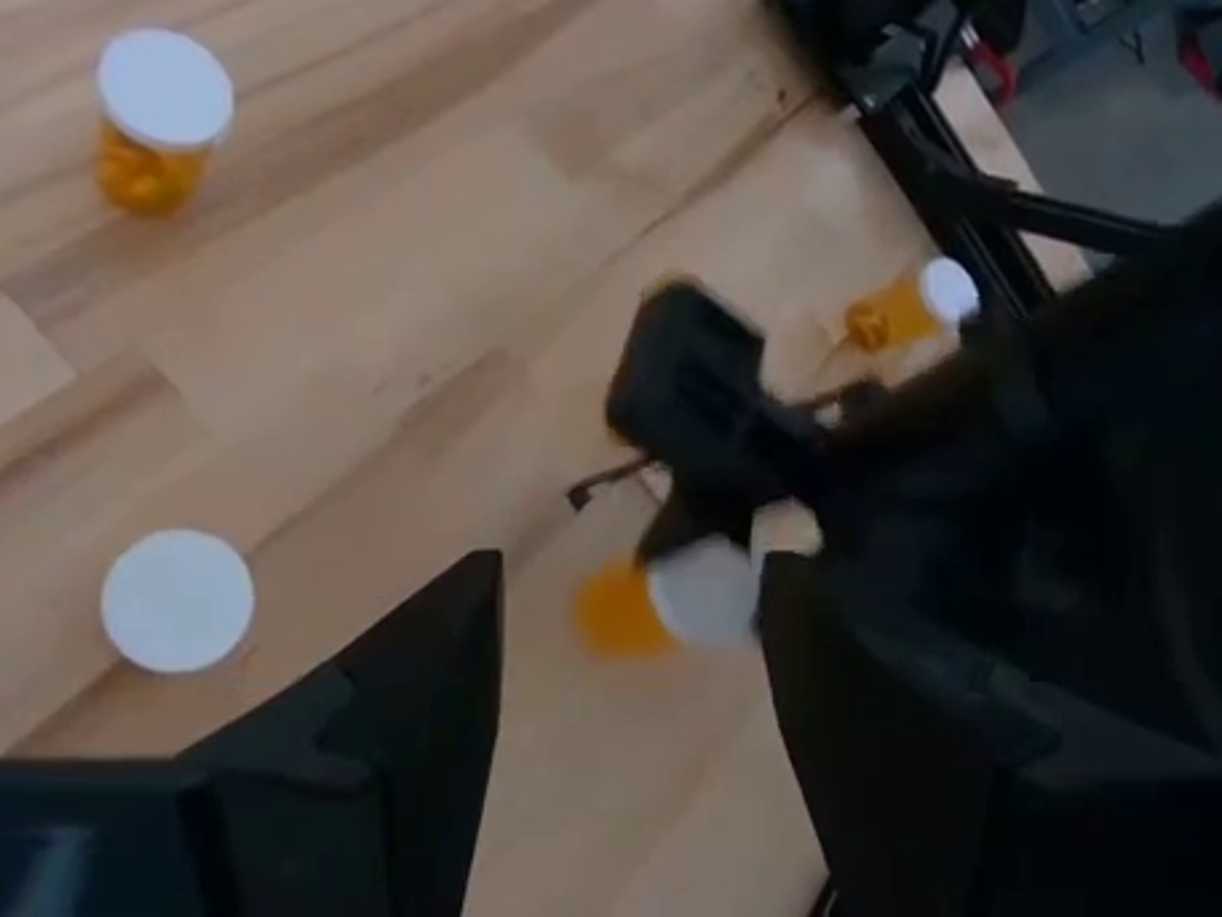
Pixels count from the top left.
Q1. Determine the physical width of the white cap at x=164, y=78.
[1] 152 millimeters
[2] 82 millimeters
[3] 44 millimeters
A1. 3

